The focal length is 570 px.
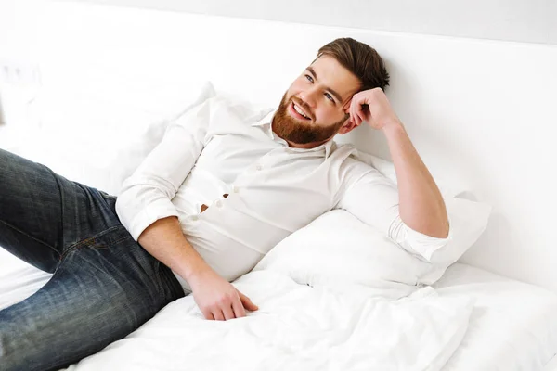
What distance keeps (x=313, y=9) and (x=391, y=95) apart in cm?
39

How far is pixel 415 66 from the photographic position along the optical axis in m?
1.42

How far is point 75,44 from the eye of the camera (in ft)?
7.82

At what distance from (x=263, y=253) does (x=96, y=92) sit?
1021mm

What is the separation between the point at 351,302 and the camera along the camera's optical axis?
116cm

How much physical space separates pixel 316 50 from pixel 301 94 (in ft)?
0.69

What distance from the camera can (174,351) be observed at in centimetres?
107

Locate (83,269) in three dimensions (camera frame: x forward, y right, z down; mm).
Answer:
(1285, -440, 189)

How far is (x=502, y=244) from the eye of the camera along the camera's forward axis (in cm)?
138

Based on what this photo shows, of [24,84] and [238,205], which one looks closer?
[238,205]

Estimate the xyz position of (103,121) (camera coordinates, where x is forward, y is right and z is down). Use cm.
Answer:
(181, -55, -20)

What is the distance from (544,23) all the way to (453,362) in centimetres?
76

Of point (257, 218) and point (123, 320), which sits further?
point (257, 218)

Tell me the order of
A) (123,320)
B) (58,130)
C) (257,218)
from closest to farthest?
(123,320), (257,218), (58,130)

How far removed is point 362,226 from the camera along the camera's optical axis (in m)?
1.35

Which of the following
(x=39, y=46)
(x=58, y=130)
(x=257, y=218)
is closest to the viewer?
(x=257, y=218)

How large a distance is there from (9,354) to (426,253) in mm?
854

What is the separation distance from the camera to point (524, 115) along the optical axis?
1.27 metres

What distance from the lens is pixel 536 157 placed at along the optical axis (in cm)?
128

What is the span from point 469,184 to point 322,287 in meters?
0.45

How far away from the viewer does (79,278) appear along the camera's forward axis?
125 centimetres

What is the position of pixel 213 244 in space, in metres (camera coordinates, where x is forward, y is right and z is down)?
(1.41, -0.16, 0.15)

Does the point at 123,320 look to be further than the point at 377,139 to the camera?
No
